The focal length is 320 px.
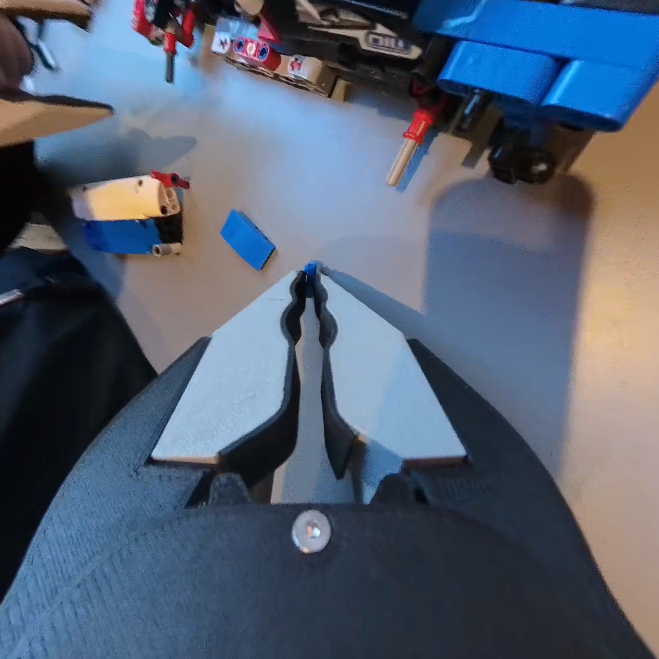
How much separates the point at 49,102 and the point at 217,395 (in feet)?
0.505

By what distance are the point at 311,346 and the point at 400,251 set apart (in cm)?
6.3

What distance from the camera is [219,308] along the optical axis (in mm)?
193

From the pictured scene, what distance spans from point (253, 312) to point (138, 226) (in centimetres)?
15.2

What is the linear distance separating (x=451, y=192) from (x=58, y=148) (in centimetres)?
36.7

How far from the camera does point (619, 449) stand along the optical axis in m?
0.107

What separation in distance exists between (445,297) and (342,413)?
0.073 m

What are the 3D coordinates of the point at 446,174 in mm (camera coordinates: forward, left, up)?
(120, -43, 58)

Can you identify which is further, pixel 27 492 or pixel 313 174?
pixel 27 492

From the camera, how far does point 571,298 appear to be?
10.7 cm

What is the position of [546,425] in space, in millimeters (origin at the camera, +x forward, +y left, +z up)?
(116, -72, -32)

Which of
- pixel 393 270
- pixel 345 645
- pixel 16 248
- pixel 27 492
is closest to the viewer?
pixel 345 645

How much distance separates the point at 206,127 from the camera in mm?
180

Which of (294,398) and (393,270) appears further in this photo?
(393,270)

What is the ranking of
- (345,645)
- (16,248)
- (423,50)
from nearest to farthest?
1. (345,645)
2. (423,50)
3. (16,248)

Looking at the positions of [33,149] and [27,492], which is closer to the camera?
[27,492]

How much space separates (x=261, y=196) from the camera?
0.542ft

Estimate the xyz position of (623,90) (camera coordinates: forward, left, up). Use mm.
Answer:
(60, -54, 44)

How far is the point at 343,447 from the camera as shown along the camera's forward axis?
0.243 ft

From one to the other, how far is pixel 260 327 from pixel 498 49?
0.291 feet

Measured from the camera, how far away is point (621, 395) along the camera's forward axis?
105 mm

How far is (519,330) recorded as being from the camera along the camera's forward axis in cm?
11.6

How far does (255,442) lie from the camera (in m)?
0.068
